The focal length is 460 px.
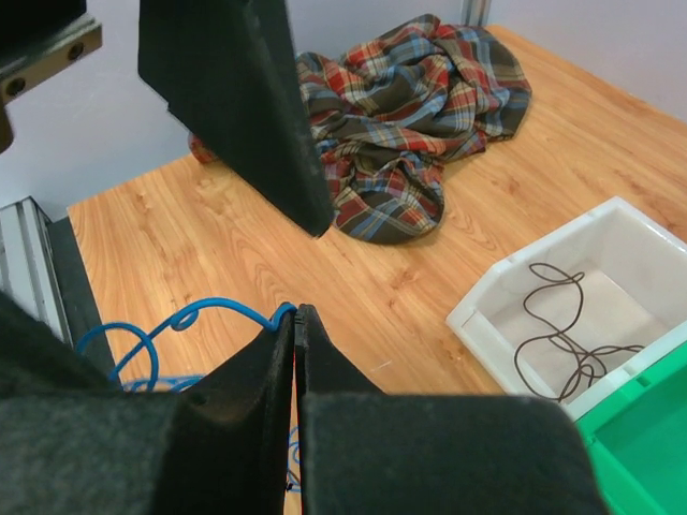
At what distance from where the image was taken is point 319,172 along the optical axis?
0.437ft

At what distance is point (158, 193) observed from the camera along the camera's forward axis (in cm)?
56.7

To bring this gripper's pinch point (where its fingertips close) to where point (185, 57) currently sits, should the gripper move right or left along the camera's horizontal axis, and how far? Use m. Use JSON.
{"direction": "left", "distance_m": 0.028}

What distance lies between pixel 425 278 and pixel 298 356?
381 millimetres

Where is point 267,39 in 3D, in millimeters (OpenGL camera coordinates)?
(-18, 52, -108)

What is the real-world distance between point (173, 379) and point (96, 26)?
0.35 meters

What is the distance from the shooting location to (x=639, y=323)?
1.397ft

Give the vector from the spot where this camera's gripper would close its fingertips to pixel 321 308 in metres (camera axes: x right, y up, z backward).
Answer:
(-0.008, -0.031, -0.306)

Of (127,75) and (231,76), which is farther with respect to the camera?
(127,75)

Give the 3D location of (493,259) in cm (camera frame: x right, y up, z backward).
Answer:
(15.2, -0.1, -47.9)

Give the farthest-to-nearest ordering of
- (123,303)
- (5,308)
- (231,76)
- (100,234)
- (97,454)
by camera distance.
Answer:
1. (100,234)
2. (123,303)
3. (231,76)
4. (5,308)
5. (97,454)

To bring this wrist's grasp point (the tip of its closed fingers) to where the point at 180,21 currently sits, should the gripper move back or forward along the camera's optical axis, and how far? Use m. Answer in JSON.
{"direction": "back", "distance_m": 0.034}

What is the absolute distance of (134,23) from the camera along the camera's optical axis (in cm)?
50.3

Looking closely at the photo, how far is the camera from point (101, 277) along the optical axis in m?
0.49

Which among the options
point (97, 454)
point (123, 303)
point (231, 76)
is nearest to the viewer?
point (97, 454)

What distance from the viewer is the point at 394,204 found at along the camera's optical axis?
497 millimetres

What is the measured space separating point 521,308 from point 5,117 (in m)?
0.42

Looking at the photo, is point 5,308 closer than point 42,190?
Yes

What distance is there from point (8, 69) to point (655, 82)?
2.291 feet

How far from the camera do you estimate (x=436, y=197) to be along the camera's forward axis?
0.51 m

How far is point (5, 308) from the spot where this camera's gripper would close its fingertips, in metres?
0.09

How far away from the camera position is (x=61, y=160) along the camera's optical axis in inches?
22.22

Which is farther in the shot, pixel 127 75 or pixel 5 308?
pixel 127 75

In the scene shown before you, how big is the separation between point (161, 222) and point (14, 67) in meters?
0.45

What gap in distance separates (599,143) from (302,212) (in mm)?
551

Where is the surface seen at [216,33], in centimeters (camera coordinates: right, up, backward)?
(-3.1, 5.5, -11.0)

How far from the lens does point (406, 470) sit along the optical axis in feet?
0.10
